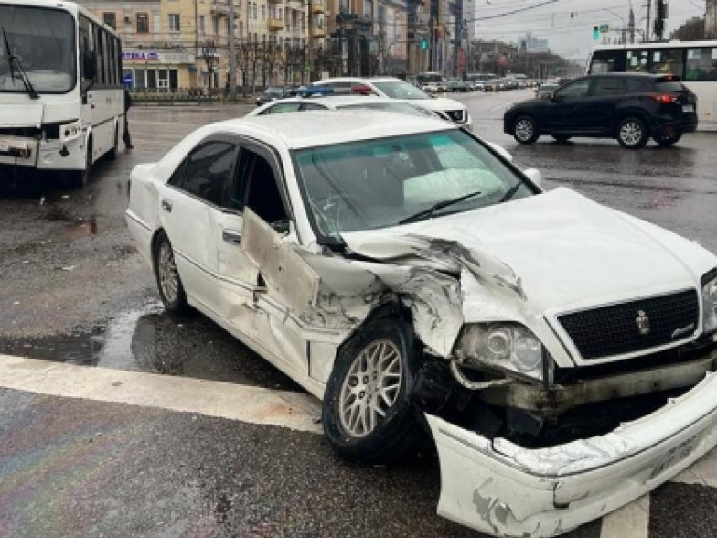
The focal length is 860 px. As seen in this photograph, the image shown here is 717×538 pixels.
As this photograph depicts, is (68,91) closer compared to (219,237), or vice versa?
(219,237)

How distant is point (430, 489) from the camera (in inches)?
149

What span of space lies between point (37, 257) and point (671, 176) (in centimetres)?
1067

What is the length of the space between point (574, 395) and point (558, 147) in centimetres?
1805

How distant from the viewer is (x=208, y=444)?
4310 millimetres

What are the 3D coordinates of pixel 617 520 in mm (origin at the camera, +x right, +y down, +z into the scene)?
(1057, 1023, 3529)

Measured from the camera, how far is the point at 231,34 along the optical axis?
61.2 meters

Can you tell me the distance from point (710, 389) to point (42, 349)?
14.3 feet

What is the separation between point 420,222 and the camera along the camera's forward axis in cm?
445

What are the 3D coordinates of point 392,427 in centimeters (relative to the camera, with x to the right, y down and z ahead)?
(15, 67, 365)

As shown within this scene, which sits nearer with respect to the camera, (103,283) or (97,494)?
(97,494)

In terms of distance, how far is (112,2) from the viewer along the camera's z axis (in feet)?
247

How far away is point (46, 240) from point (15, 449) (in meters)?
5.97

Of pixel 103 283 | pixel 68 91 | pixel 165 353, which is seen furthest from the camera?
pixel 68 91

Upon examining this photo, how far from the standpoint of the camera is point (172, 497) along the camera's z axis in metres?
3.78

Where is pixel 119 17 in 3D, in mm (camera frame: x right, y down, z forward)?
(-21279, -22337, 75834)

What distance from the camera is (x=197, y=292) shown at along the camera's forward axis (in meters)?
5.83

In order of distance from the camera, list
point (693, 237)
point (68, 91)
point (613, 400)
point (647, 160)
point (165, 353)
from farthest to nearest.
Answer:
point (647, 160) > point (68, 91) > point (693, 237) > point (165, 353) > point (613, 400)

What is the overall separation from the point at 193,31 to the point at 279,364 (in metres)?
76.7

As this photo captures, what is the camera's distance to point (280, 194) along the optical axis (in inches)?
189

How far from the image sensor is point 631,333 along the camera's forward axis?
3428 millimetres

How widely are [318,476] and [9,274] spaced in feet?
17.8

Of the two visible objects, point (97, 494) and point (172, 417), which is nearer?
point (97, 494)
